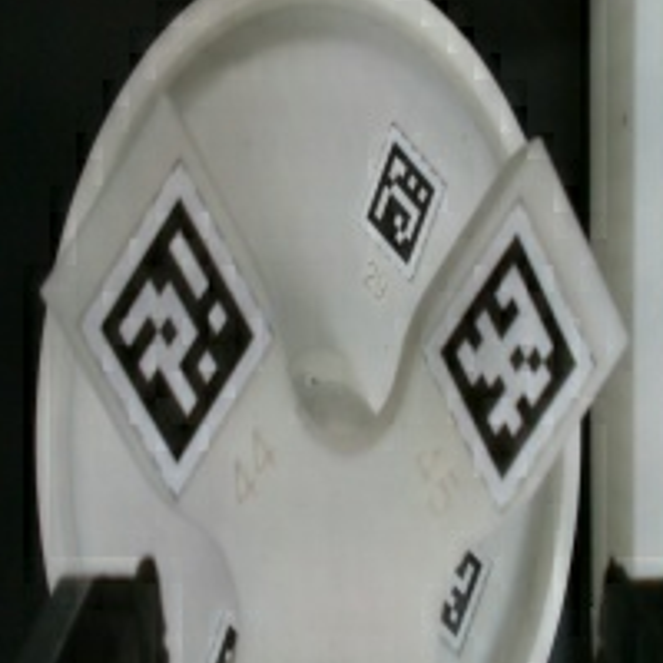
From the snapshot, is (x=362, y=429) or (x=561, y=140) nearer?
(x=362, y=429)

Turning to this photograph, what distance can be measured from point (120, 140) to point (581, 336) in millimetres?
155

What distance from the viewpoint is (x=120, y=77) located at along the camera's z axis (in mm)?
201

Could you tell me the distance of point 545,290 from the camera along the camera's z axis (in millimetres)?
103

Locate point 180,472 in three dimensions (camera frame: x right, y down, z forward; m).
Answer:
(-0.028, 0.015, 0.100)

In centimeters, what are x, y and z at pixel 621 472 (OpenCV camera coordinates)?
(11.3, 3.1, 20.1)

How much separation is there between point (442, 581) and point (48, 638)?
0.069 meters

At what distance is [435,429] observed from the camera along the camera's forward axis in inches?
4.03

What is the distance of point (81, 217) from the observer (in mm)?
186

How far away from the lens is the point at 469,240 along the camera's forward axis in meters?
0.103

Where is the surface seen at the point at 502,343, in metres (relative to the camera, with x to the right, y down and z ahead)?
(0.034, 0.001, 0.103)

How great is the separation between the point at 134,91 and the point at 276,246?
5.8 centimetres

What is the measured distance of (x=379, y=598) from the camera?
10.3cm

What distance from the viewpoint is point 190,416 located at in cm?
9.9

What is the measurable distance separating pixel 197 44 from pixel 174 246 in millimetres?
105

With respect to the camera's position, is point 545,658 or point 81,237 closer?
point 81,237

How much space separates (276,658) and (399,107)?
13.8 cm

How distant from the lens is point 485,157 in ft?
0.682

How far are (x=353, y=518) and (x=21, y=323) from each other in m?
0.159

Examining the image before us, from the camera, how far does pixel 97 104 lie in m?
0.200

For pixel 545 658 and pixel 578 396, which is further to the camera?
pixel 545 658
